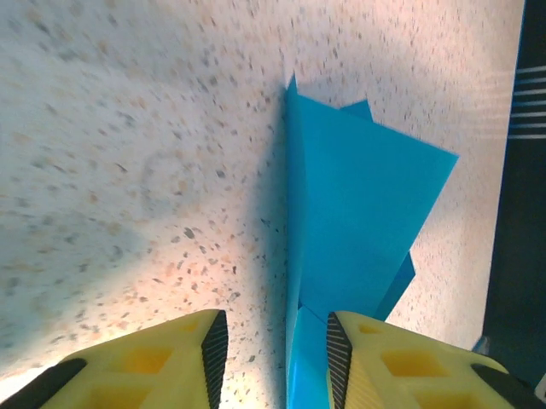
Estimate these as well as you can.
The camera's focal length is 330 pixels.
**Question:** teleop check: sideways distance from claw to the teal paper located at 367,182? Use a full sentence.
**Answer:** Seen from the wrist camera, the teal paper located at 367,182 is offset from the fingertips by 3.9 centimetres right.

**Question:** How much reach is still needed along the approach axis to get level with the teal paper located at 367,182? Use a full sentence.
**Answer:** Along the gripper's pointing direction, the teal paper located at 367,182 lies ahead of the fingertips by 6.6 centimetres.

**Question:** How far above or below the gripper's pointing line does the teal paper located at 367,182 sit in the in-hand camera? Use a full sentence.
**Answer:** The vertical component of the teal paper located at 367,182's offset from the gripper axis, in the wrist image, is 1.5 centimetres up.

